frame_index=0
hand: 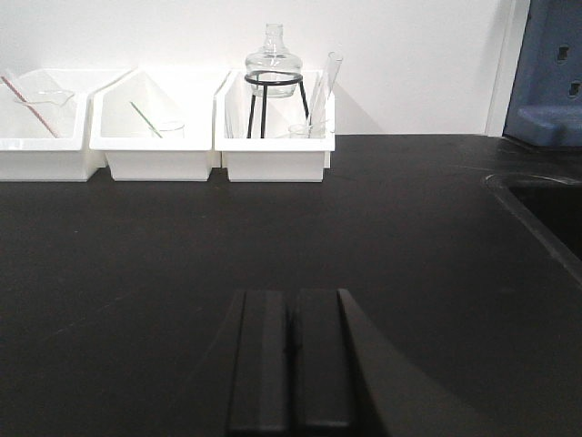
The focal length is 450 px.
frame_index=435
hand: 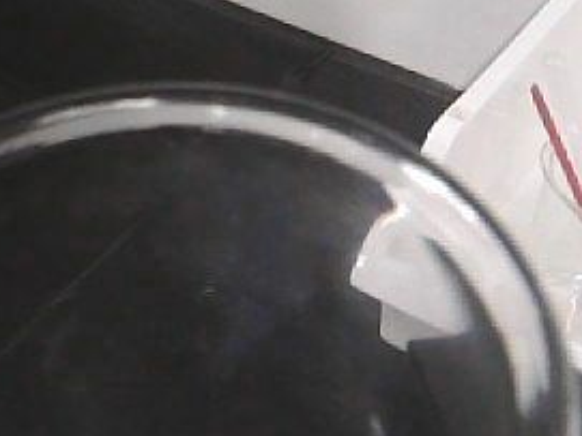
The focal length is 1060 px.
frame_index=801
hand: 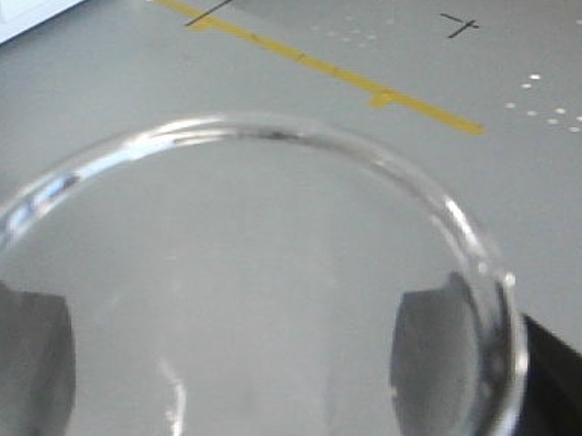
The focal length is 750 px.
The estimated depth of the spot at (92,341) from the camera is 0.120 metres.
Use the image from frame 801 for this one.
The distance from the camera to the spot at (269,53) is 2.037 metres.
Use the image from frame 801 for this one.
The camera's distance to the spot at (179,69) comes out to 1.972 metres.
